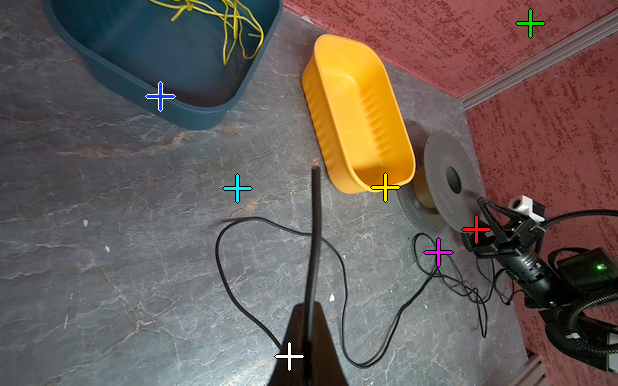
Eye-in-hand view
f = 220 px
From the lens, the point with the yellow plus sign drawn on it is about 32.6cm away.
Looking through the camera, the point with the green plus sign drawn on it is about 50.3cm away.
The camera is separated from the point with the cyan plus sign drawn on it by 28.1cm.
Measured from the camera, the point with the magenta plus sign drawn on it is 46.3cm away.
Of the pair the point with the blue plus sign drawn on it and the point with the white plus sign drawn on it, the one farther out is the point with the blue plus sign drawn on it.
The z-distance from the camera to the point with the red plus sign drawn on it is 47.3cm.
